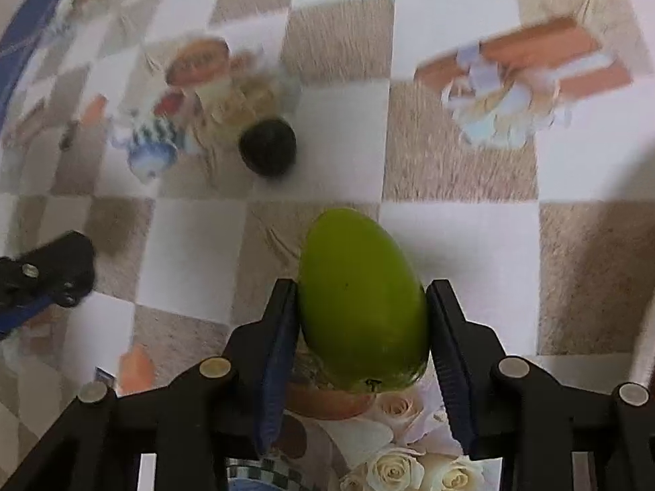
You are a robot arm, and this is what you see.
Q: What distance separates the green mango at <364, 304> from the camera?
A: About 9.9 cm
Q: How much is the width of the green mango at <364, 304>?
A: About 3.4 cm
